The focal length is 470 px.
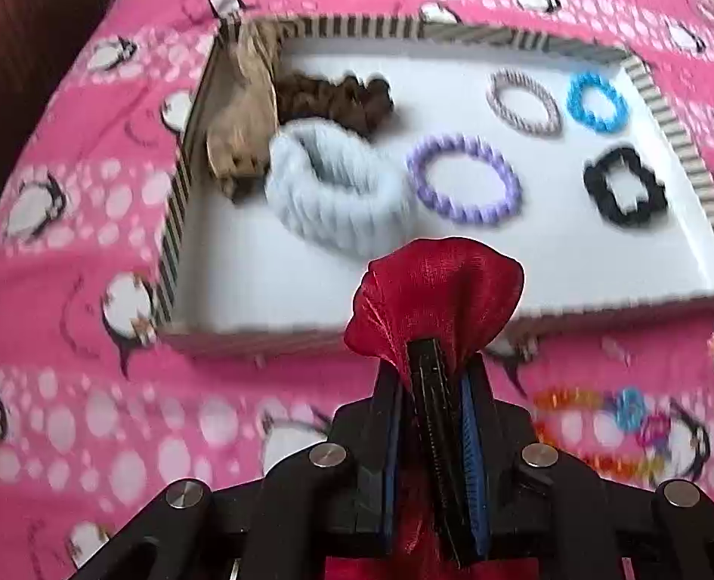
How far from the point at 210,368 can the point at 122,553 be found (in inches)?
6.31

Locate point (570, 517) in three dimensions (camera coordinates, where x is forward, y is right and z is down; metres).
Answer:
(0.060, 0.031, 0.036)

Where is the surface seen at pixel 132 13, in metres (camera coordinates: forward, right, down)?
(0.327, -0.210, -0.236)

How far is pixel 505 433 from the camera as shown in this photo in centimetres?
8.6

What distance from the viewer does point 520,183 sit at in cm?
27.4

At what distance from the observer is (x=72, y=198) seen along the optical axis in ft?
0.821

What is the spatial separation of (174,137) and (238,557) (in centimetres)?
26.9

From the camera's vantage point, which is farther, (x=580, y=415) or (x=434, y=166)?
(x=434, y=166)

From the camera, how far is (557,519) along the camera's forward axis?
0.198ft

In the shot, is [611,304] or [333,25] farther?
[333,25]

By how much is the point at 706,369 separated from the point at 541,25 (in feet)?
1.105

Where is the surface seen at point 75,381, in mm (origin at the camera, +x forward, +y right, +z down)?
(207, -147, 49)

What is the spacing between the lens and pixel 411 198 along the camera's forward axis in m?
0.211

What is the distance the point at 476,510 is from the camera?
73 mm

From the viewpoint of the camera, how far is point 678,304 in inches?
8.33

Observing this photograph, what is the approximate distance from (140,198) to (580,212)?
273 millimetres

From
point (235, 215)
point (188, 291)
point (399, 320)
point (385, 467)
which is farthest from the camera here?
point (235, 215)

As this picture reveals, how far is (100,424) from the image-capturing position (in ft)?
0.655

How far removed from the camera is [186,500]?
0.071m

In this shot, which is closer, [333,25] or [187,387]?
[187,387]

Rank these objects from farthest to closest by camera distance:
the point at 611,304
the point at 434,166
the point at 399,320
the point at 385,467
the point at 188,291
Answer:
the point at 434,166 > the point at 188,291 > the point at 611,304 > the point at 399,320 > the point at 385,467

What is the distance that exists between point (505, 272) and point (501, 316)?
1.2cm

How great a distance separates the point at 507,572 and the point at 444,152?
9.56 inches
